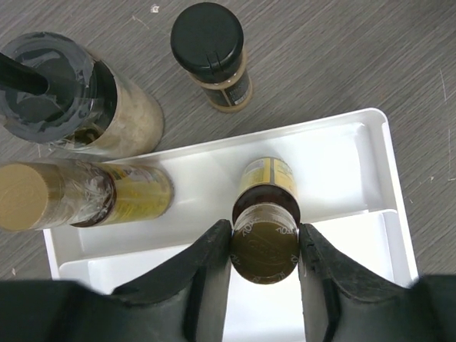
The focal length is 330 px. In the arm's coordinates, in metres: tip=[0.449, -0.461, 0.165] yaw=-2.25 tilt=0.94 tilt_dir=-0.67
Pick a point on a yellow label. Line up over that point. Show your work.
Yellow label: pixel (267, 178)
Spot straight below the gripper: (263, 226)
Offset right in the image ≈ 0.001 m
Offset up in the image ≈ 0.024 m
Image right, in the arm's axes = (cos(yaw), sin(yaw)) = (cos(-2.25), sin(-2.25)) = (-0.628, -0.778)
Image up, in the arm's axes = (-sin(yaw), cos(yaw)) = (0.778, -0.628)
Move = offset right × image right + offset up × image up = 0.001 × (-0.628, -0.778) + 0.024 × (0.778, -0.628) = (0.018, -0.016) m
Target = tip + move = (0.449, -0.461) + (0.018, -0.016) = (0.467, -0.477) m
Distance to move = √(0.018² + (-0.016)²) = 0.024 m
Lined up before the move (within 0.02 m)? 0.024 ≥ 0.02, so no
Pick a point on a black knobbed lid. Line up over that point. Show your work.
Black knobbed lid: pixel (58, 92)
Spot straight below the gripper: (263, 226)
Offset right in the image ≈ -0.112 m
Offset up in the image ≈ 0.070 m
Image right, in the arm's axes = (cos(yaw), sin(yaw)) = (cos(-2.25), sin(-2.25)) = (-0.628, -0.778)
Image up, in the arm's axes = (-sin(yaw), cos(yaw)) = (0.778, -0.628)
Move = offset right × image right + offset up × image up = -0.112 × (-0.628, -0.778) + 0.070 × (0.778, -0.628) = (0.125, 0.043) m
Target = tip + move = (0.449, -0.461) + (0.125, 0.043) = (0.574, -0.418) m
Distance to move = √(0.125² + 0.043²) = 0.132 m
Lined up before the move (within 0.02 m)? 0.132 ≥ 0.02, so no
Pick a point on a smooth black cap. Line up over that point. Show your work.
Smooth black cap: pixel (208, 38)
Spot straight below the gripper: (263, 226)
Offset right in the image ≈ -0.031 m
Offset up in the image ≈ 0.102 m
Image right, in the arm's axes = (cos(yaw), sin(yaw)) = (cos(-2.25), sin(-2.25)) = (-0.628, -0.778)
Image up, in the arm's axes = (-sin(yaw), cos(yaw)) = (0.778, -0.628)
Move = offset right × image right + offset up × image up = -0.031 × (-0.628, -0.778) + 0.102 × (0.778, -0.628) = (0.099, -0.040) m
Target = tip + move = (0.449, -0.461) + (0.099, -0.040) = (0.548, -0.501) m
Distance to move = √(0.099² + (-0.040)²) = 0.107 m
Lined up before the move (within 0.02 m)? 0.107 ≥ 0.02, so no
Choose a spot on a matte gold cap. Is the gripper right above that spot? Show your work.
Matte gold cap: pixel (20, 196)
Spot straight below the gripper: (263, 226)
Offset right in the image ≈ -0.100 m
Offset up in the image ≈ 0.012 m
Image right, in the arm's axes = (cos(yaw), sin(yaw)) = (cos(-2.25), sin(-2.25)) = (-0.628, -0.778)
Image up, in the arm's axes = (-sin(yaw), cos(yaw)) = (0.778, -0.628)
Move = offset right × image right + offset up × image up = -0.100 × (-0.628, -0.778) + 0.012 × (0.778, -0.628) = (0.072, 0.070) m
Target = tip + move = (0.449, -0.461) + (0.072, 0.070) = (0.521, -0.391) m
Distance to move = √(0.072² + 0.070²) = 0.100 m
Lined up (within 0.02 m)? 0.100 ≥ 0.02, so no
